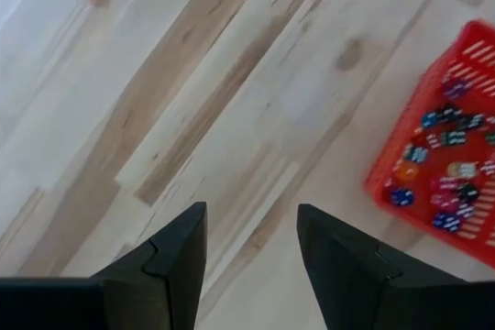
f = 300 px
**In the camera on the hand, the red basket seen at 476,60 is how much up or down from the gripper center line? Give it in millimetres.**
55 mm up

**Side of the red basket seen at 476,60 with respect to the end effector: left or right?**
right

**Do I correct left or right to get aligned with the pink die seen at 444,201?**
right

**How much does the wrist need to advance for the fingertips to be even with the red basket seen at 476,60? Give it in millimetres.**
about 157 mm

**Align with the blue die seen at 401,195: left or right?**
right

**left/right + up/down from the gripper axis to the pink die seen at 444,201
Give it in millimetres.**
182 mm right / 59 mm down

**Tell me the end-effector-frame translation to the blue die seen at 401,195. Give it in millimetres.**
143 mm right / 55 mm down / 135 mm forward

